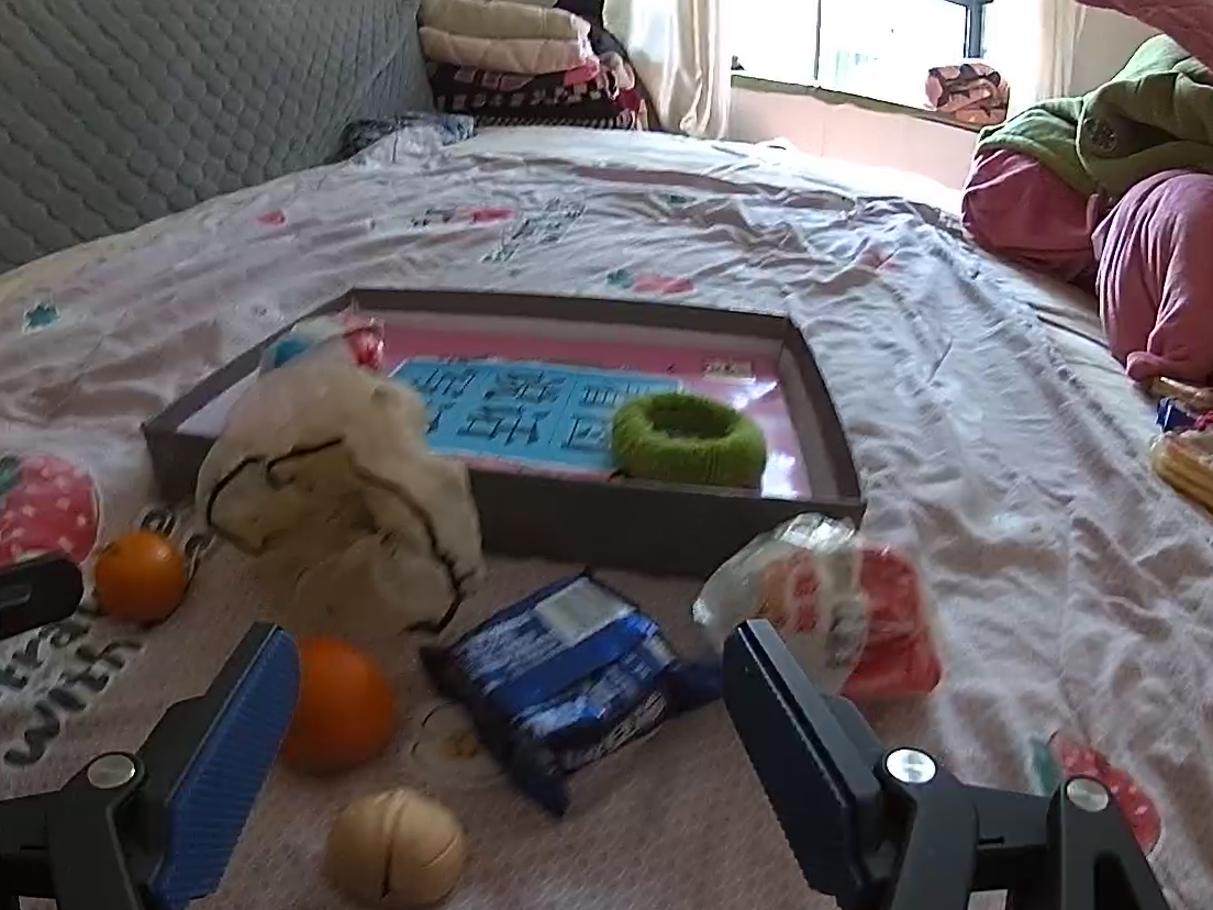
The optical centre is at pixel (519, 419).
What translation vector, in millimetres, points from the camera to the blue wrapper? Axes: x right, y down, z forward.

16, 63, 171

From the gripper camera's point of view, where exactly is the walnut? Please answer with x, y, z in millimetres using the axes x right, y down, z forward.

-26, 88, 130

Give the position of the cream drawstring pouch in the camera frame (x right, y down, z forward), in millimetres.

-57, 15, 223

